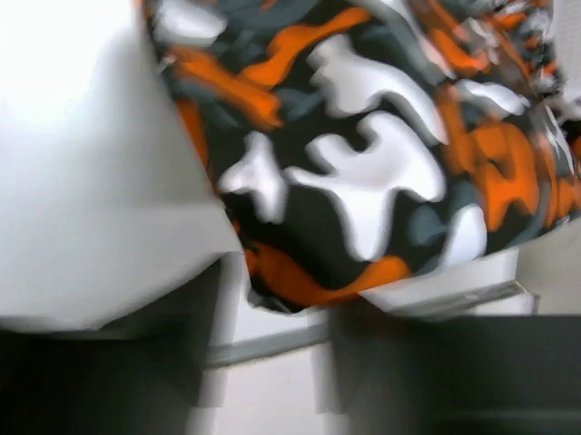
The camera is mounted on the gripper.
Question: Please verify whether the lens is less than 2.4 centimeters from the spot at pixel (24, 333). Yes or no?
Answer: no

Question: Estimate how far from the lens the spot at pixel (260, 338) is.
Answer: 48.0 centimeters

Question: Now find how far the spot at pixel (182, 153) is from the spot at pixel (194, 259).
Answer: 12.3 centimeters

